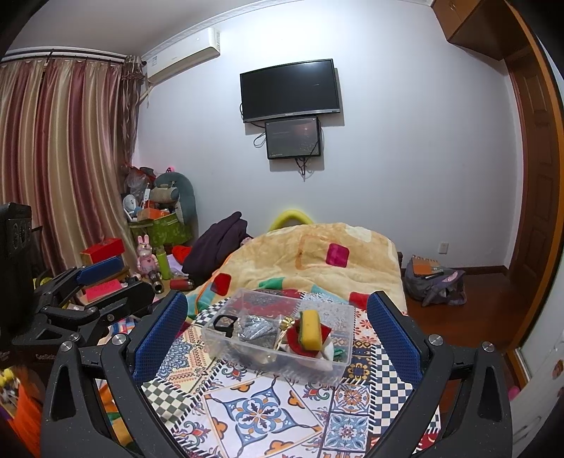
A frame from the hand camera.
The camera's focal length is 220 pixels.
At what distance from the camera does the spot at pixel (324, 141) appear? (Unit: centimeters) 145.2 cm.
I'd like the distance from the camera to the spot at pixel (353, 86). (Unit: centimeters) 124.3 cm.
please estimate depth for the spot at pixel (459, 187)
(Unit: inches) 47.7 in.
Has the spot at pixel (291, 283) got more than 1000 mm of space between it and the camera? No.
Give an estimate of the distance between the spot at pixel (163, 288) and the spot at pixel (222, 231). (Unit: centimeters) 44.8 cm.
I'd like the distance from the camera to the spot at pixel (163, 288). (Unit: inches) 40.1 in.
